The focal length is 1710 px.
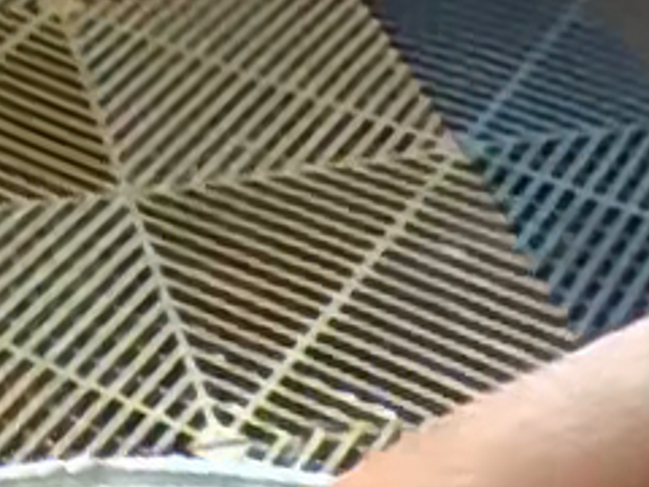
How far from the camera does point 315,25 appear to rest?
38.34 inches

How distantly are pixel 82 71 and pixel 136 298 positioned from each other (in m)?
0.182

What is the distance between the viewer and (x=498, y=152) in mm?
959

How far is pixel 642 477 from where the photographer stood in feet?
0.930

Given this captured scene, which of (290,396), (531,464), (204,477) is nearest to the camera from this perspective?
(531,464)

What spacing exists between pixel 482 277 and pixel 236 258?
0.129 m

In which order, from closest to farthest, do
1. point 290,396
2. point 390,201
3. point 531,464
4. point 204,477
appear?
point 531,464, point 204,477, point 290,396, point 390,201

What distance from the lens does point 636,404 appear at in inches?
11.58

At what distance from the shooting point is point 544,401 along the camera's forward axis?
0.300 metres

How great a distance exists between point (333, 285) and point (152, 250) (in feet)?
0.310

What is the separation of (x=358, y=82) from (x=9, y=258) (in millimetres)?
227

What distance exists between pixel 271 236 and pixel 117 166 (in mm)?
101

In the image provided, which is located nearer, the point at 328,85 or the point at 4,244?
the point at 4,244

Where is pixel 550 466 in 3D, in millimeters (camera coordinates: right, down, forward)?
(37, 37, 287)

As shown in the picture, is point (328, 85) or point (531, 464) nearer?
point (531, 464)

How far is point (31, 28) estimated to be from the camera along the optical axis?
38.30 inches

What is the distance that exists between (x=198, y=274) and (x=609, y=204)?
0.235m

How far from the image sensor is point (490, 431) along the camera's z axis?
11.76 inches

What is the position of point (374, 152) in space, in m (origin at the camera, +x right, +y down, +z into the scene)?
(0.027, -0.051, 0.968)

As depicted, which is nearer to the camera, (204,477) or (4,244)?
(204,477)

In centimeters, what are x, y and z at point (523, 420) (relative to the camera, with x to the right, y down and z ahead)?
(3.4, 3.0, 29.8)

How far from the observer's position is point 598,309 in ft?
2.926

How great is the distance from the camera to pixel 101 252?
87.2 cm
